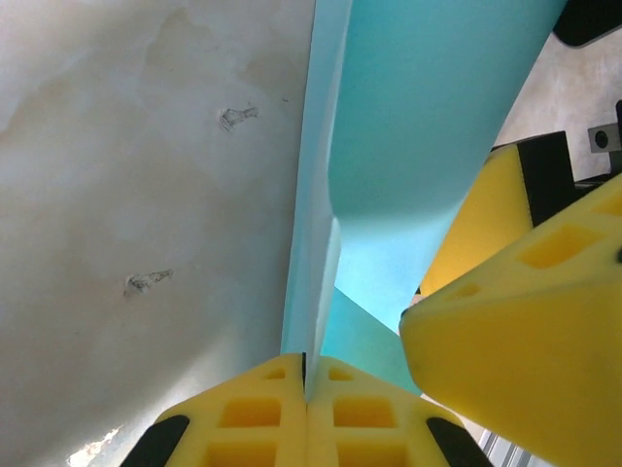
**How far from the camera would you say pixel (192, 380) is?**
4.3 in.

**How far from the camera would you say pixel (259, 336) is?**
4.8 in.

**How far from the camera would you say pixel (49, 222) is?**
3.4 in.

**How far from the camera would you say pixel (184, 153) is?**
4.2 in.

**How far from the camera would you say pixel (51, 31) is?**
3.4 in.

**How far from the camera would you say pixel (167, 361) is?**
4.1 in.

